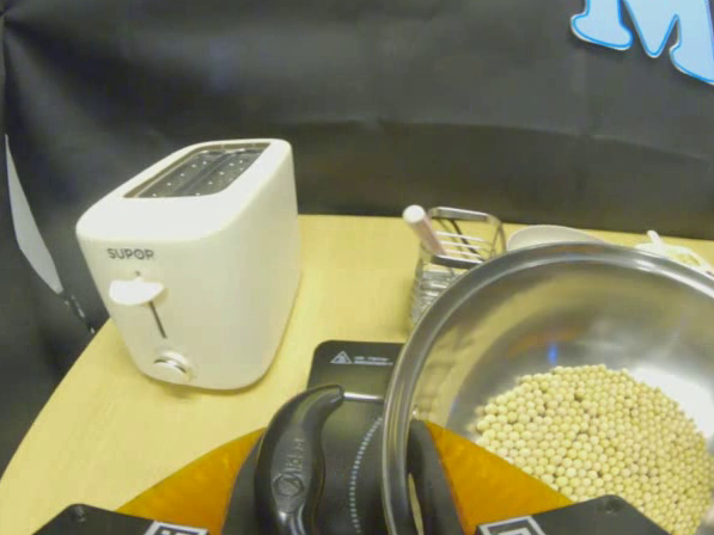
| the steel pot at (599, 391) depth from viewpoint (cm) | 19 |
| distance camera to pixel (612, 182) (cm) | 45 |
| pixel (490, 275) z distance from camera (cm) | 18 |
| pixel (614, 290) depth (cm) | 21 |
